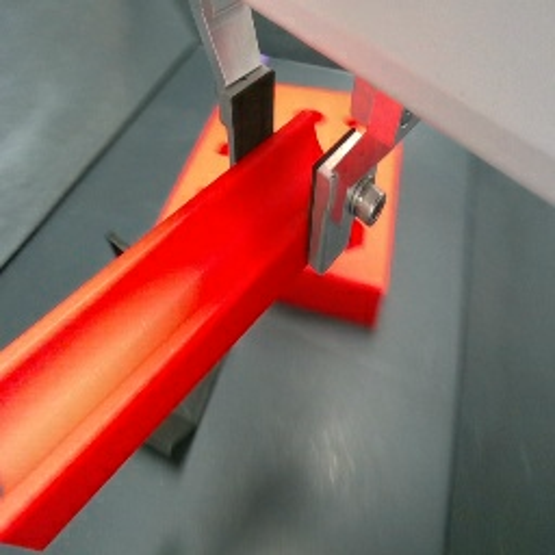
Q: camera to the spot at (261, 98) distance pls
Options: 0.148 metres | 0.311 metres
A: 0.148 metres
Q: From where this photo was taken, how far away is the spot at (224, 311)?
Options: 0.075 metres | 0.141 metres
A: 0.141 metres
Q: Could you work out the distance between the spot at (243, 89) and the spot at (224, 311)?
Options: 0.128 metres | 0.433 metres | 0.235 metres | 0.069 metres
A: 0.069 metres
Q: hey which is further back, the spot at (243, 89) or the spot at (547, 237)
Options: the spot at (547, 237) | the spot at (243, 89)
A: the spot at (547, 237)
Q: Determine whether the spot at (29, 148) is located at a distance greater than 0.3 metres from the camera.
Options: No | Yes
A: Yes
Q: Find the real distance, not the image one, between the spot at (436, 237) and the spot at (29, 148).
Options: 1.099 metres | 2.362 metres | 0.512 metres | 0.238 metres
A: 0.512 metres
